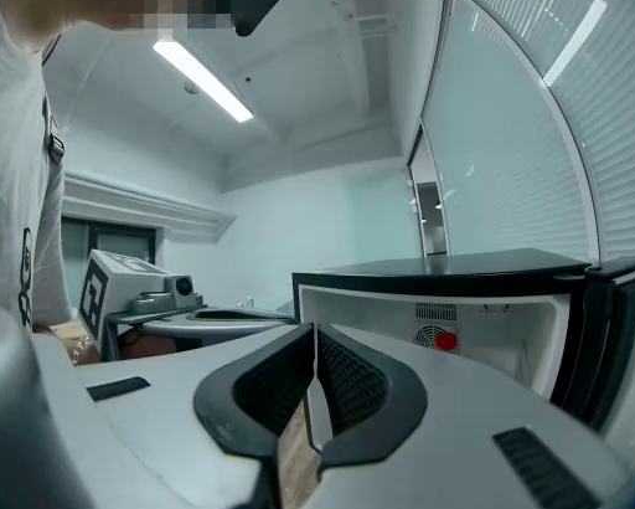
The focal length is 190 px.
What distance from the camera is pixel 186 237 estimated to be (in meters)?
2.362

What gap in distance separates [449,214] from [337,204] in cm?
136.5

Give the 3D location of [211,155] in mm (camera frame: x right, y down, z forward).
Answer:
(-1750, -1572, 2550)

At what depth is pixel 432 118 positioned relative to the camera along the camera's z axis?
101.5 cm

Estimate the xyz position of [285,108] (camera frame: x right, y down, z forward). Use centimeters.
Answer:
(-43.1, -194.7, 204.9)

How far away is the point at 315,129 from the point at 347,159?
74.5cm

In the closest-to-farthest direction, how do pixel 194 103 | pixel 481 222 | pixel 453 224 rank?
1. pixel 481 222
2. pixel 453 224
3. pixel 194 103

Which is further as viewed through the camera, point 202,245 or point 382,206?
point 202,245

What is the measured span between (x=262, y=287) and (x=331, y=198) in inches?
60.39

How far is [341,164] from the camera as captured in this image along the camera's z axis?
2256 mm

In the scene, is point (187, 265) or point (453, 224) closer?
point (453, 224)

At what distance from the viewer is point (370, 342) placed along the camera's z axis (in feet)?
0.283

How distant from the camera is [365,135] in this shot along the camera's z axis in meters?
2.172

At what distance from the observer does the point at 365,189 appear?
2.155 meters

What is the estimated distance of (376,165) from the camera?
2121 mm

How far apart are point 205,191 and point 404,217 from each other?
2.850 metres

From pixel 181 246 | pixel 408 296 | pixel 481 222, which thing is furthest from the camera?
pixel 181 246

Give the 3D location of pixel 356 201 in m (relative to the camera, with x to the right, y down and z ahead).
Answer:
(0.478, -0.635, 2.185)

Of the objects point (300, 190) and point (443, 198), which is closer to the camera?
point (443, 198)

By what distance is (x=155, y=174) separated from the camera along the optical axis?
5.734 feet

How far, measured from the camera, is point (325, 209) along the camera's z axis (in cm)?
230.2

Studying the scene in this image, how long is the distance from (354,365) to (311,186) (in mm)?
2477

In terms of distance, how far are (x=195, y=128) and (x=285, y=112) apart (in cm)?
133.0
